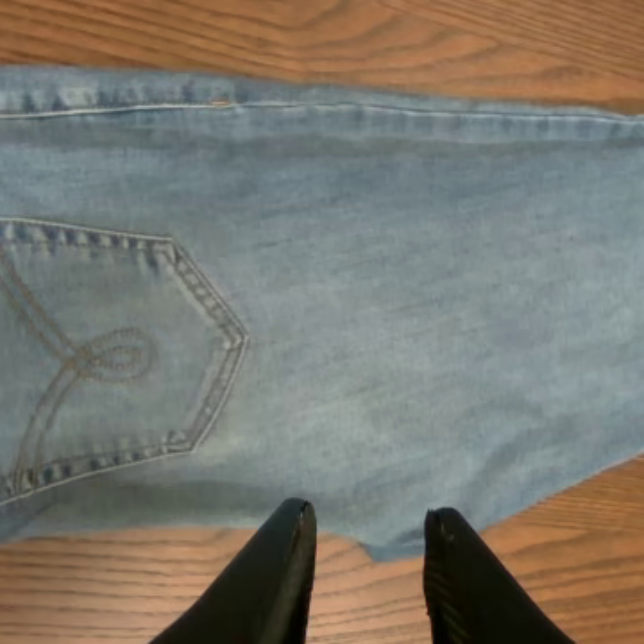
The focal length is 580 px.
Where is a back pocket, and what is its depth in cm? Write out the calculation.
Location: (68, 333)
Edges: (24, 218), (105, 468)
Apparent size = √((105 − 24)² + (468 − 218)²) = 263 px
Actual size ≈ 13.2 cm
Distance from the camera = focal length × actual size ÷ apparent size = 580 × 13.2 ÷ 263 = 29.1 cm
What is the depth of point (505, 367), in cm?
34.9
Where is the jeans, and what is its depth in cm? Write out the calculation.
Location: (199, 296)
Edges: (372, 93), (372, 553)
Apparent size = 553 − 93 = 460 px
Actual size ≈ 26.1 cm
Distance from the camera = focal length × actual size ÷ apparent size = 580 × 26.1 ÷ 460 = 32.9 cm
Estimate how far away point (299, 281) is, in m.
0.318
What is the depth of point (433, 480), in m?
0.342
